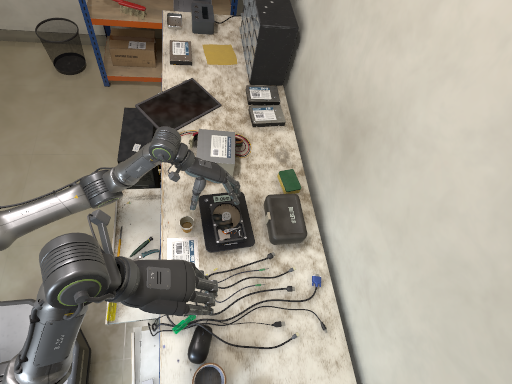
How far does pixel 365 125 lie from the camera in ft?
2.955

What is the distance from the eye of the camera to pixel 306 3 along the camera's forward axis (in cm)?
129.0

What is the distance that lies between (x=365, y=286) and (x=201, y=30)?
1.424 m

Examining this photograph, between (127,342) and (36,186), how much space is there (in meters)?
1.057

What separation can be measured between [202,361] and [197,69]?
48.11 inches

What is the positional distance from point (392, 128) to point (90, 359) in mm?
1552

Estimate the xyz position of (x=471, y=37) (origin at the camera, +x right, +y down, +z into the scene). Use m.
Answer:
(0.371, -0.266, 0.561)

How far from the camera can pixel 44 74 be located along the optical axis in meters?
2.336

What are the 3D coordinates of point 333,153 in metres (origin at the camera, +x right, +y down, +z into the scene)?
(0.262, -0.130, 1.103)

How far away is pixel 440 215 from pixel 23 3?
286.4 cm

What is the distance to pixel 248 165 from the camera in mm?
1296

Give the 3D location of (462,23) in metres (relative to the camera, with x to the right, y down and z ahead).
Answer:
(0.366, -0.299, 0.578)

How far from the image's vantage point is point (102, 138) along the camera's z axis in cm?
214.1

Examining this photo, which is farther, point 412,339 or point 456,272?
point 412,339

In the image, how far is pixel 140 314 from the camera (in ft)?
3.438

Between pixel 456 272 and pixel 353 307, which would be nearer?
pixel 456 272

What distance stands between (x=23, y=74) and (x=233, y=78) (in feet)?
5.726

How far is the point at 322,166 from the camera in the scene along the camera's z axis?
3.924 ft

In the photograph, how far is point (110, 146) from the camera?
2.120 metres

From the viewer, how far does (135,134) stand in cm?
177.2

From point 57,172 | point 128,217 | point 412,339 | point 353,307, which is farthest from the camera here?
point 57,172

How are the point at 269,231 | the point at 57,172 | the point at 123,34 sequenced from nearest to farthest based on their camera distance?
the point at 269,231 < the point at 57,172 < the point at 123,34

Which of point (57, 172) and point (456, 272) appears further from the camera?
point (57, 172)
